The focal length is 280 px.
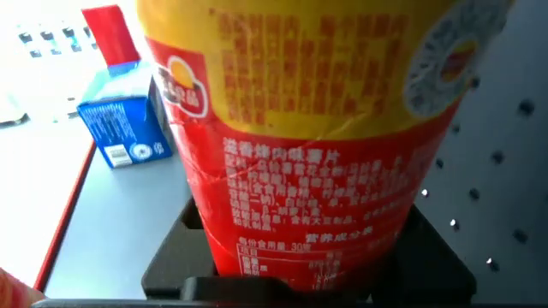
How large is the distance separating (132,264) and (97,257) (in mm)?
42

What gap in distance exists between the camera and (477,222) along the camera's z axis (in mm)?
151

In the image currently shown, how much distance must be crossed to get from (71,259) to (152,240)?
0.264 ft

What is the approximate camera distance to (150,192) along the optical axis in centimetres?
35.0

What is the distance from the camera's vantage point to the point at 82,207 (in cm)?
33.7

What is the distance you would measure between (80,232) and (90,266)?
5.3 centimetres

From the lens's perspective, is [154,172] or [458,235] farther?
[154,172]

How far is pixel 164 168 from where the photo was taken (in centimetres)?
38.1

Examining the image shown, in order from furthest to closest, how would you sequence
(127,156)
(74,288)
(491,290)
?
1. (127,156)
2. (74,288)
3. (491,290)

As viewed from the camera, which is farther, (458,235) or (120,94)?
(120,94)

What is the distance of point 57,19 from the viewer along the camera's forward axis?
6.336 ft

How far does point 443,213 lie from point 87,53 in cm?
253.9

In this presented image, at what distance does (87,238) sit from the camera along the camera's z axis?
0.30 metres

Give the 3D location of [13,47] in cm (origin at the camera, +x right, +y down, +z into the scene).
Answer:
(-184.0, -75.5, 197.1)

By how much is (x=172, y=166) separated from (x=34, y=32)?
2.37 m

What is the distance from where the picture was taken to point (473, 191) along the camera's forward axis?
5.91 inches

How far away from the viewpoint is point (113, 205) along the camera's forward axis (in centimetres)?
33.5

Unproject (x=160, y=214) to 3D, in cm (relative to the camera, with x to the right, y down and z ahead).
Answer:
(-12.9, 7.0, 32.1)

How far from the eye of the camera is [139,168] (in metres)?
0.38

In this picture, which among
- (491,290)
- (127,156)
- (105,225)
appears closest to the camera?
(491,290)

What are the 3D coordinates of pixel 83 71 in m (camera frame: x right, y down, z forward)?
(-1.455, -0.633, 2.131)

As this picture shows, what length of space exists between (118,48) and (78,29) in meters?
2.03

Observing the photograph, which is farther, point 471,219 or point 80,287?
point 80,287
